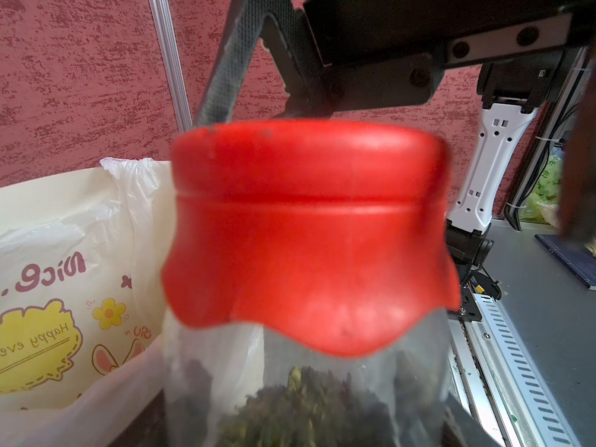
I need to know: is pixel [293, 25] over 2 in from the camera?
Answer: yes
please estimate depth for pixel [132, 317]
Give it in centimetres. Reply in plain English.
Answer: Looking through the camera, pixel [132, 317] is about 32.7 cm away.
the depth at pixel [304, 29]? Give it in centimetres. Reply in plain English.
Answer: Relative to the camera, pixel [304, 29] sits at a depth of 11.3 cm.
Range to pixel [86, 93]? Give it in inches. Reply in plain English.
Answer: The camera sees pixel [86, 93] at a depth of 20.6 in.
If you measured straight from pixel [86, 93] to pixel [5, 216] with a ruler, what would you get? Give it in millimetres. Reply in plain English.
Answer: The actual distance between pixel [86, 93] and pixel [5, 216] is close to 424 mm.
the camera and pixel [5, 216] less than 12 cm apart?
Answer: no
